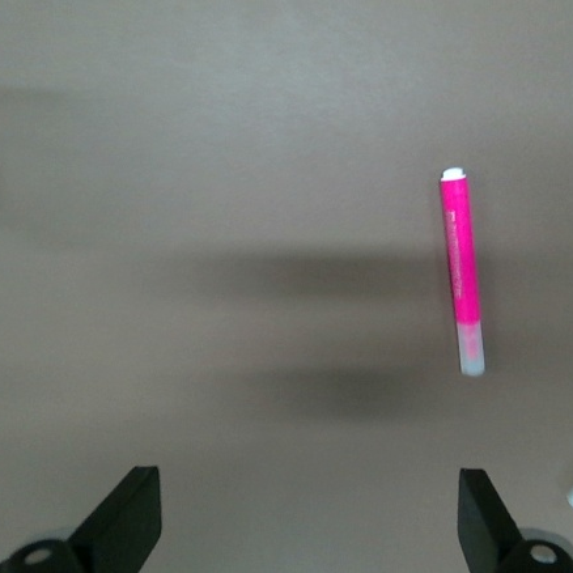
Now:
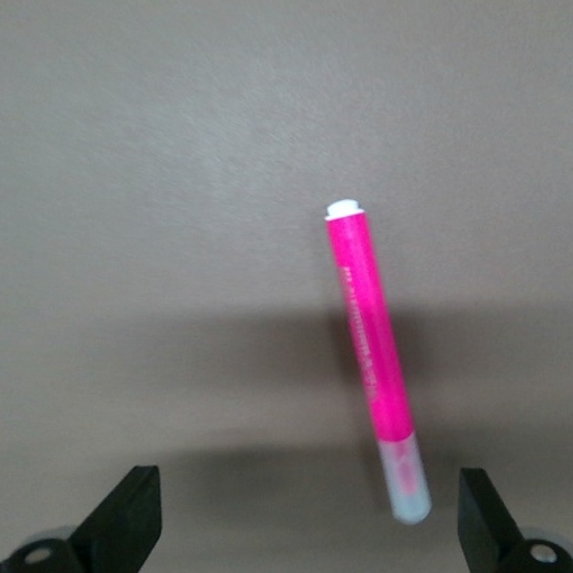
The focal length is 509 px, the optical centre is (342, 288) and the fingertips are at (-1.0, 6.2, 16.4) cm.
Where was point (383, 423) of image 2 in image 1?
[463, 311]
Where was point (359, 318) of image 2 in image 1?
[456, 245]
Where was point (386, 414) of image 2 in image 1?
[465, 305]
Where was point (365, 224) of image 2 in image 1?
[467, 186]
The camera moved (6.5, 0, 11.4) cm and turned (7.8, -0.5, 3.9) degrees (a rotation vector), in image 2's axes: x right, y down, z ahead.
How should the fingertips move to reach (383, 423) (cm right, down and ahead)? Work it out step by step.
Same point in image 1: (463, 311)
Lens distortion: small
Without the rotation = (463, 311) rotated by (-7.8, 0.5, -3.9) degrees = (473, 373)
Parallax in x = 473 - 383 = 90 px
Pixels from centre = 473 - 342 = 131 px
Depth = (focal length * move right - pixels from centre * move ahead) / parallax = (509 * 6.5 - 131 * 11.4) / 90 = (3308.5 - 1493.4) / 90 = 1815.1 / 90 = 20.2 cm
Right of the camera = (x - centre x) * depth / focal length = (383 - 342) * 20.2 / 509 = 1.6 cm
Down from the camera = (y - centre y) * depth / focal length = (423 - 288) * 20.2 / 509 = 5.4 cm
Offset = (right, down, depth) - fingertips = (1.6, 5.4, 20.2) - (-1.0, 6.2, 16.4) = (2.6, -0.8, 3.8) cm
If I closed now, would that point be between the fingertips? no
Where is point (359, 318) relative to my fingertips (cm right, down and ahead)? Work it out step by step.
Same point in image 1: (456, 245)
Lens distortion: small
Without the rotation = (456, 245) rotated by (-7.8, 0.5, -3.9) degrees = (459, 307)
Parallax in x = 459 - 359 = 100 px
Pixels from centre = 459 - 342 = 117 px
Depth = (focal length * move right - pixels from centre * move ahead) / parallax = (509 * 6.5 - 117 * 11.4) / 100 = (3308.5 - 1333.8) / 100 = 1974.7 / 100 = 19.7 cm
Right of the camera = (x - centre x) * depth / focal length = (359 - 342) * 19.7 / 509 = 0.7 cm
Down from the camera = (y - centre y) * depth / focal length = (318 - 288) * 19.7 / 509 = 1.2 cm
Offset = (right, down, depth) - fingertips = (0.7, 1.2, 19.7) - (-1.0, 6.2, 16.4) = (1.7, -5.0, 3.3) cm
If I closed now, would that point be between the fingertips? no
